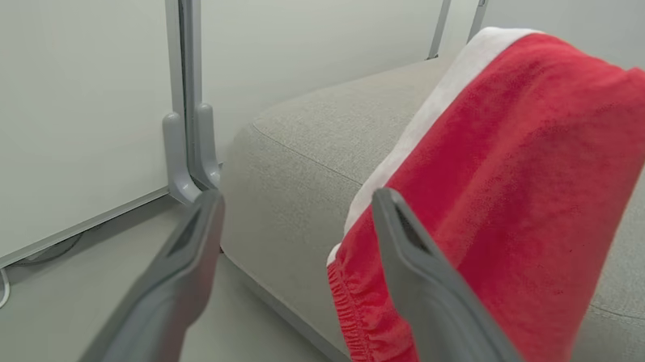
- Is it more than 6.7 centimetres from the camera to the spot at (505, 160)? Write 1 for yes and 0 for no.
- 1
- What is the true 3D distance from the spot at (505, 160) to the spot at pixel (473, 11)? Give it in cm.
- 140.5 centimetres
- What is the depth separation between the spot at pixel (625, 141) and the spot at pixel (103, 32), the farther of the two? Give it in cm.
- 46.0 centimetres
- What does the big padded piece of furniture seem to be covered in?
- It seems to be covered in a woven grey upholstery fabric.
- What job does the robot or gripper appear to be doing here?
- It appears to be handling a piece of cloth, perhaps picking it up or putting it down on the padded furniture.
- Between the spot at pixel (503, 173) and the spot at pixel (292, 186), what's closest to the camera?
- the spot at pixel (503, 173)
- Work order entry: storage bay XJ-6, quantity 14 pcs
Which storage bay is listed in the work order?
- Bay XJ-6
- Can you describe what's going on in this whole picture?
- Two grey gripper fingers reach into the view from the bottom, with a red and white piece of fabric, probably a garment, by the right one. Behind it is a padded light grey piece of furniture on a grey floor. Plain white panels with grey metal frames stand in the background, and a bit of cable lies on the floor at the left.
